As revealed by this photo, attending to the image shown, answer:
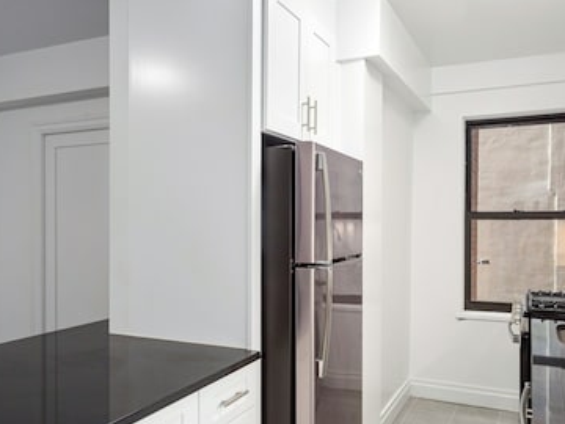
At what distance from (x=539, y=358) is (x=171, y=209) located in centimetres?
144

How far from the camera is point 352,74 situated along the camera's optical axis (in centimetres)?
277

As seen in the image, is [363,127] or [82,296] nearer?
[363,127]

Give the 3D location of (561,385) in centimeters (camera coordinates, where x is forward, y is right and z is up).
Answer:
(140, 78, -49)

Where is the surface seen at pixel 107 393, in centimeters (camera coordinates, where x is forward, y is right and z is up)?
(143, -49, -51)

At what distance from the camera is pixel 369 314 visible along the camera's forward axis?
2.84 m

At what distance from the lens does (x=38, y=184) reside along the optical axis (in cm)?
371

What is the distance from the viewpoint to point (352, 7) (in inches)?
107

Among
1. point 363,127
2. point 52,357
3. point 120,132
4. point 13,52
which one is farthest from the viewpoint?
point 13,52

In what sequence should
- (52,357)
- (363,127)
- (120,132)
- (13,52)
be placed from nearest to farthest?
(52,357) → (120,132) → (363,127) → (13,52)

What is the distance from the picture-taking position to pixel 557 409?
123cm

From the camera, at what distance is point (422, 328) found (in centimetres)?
391

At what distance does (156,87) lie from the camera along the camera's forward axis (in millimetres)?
2130

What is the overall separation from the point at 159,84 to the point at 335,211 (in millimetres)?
874

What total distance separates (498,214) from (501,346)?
3.18 ft

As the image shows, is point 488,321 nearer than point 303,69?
No

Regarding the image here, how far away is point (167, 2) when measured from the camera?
2123 mm

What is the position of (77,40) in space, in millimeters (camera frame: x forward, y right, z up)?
(3354, -1290, 1076)

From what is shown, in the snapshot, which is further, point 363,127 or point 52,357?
point 363,127

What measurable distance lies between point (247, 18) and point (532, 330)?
1.73 m

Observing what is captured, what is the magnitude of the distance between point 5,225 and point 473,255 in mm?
3492

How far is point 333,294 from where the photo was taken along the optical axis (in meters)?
2.05

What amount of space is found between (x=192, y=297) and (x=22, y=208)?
2360 millimetres
